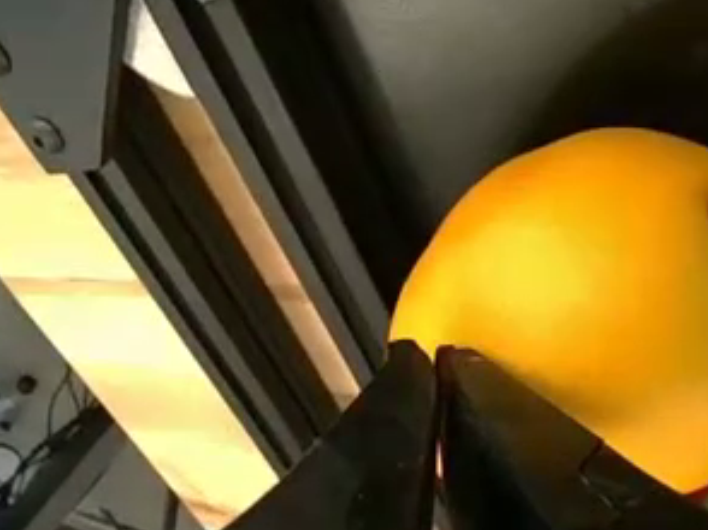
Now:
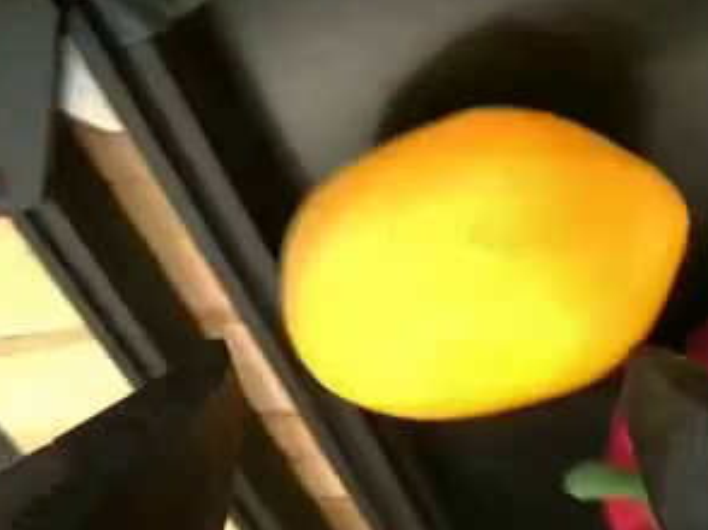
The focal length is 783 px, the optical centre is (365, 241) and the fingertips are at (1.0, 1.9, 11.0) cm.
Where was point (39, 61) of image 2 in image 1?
[99, 6]
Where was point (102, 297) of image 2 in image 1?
[162, 262]
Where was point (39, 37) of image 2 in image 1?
out of view
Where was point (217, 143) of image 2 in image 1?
[301, 123]
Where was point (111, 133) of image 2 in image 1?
[180, 97]
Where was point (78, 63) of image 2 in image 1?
[143, 13]
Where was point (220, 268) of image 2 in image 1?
[292, 249]
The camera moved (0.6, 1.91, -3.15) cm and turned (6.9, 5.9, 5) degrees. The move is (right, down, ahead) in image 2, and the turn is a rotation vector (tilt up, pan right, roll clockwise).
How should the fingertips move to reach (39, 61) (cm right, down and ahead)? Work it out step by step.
Same point in image 1: (99, 6)
Lens distortion: small
Corrected for the turn = (99, 6) rotated by (-6.9, -5.9, -5) degrees = (-2, 126)
Parallax in y = 126 − 61 = 65 px
Pixels from centre = 126 − 241 = -115 px
Depth = (focal length × move down − pixels from centre × move ahead) ÷ parallax = (783 × 1.91 − (-115) × (-3.15)) ÷ 65 = (1495.53 − 362.25) ÷ 65 = 1133.28 ÷ 65 = 17.4 cm
Right of the camera = (x − centre x) × depth ÷ focal length = (39 − 365) × 17.4 ÷ 783 = -7.2 cm
Down from the camera = (y − centre y) × depth ÷ focal length = (61 − 241) × 17.4 ÷ 783 = -4.0 cm
Offset = (right, down, depth) − fingertips = (-7.2, -4.0, 17.4) − (1.0, 1.9, 11.0) = (-8.2, -5.9, 6.4) cm
Is that point where the fingertips would close? no
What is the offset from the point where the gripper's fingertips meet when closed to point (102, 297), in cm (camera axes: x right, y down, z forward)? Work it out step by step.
Same point in image 1: (162, 262)
Lens distortion: small
Corrected for the turn = (162, 262) rotated by (-6.9, -5.9, -5) degrees = (77, 382)
Parallax in y = 382 − 297 = 85 px
Pixels from centre = 382 − 241 = 141 px
Depth = (focal length × move down − pixels from centre × move ahead) ÷ parallax = (783 × 1.91 − 141 × (-3.15)) ÷ 85 = (1495.53 − (-444.15)) ÷ 85 = 1939.68 ÷ 85 = 22.8 cm
Right of the camera = (x − centre x) × depth ÷ focal length = (102 − 365) × 22.8 ÷ 783 = -7.7 cm
Down from the camera = (y − centre y) × depth ÷ focal length = (297 − 241) × 22.8 ÷ 783 = 1.6 cm
Offset = (right, down, depth) − fingertips = (-7.7, 1.6, 22.8) − (1.0, 1.9, 11.0) = (-8.7, -0.3, 11.8) cm
Is that point where the fingertips would close? no
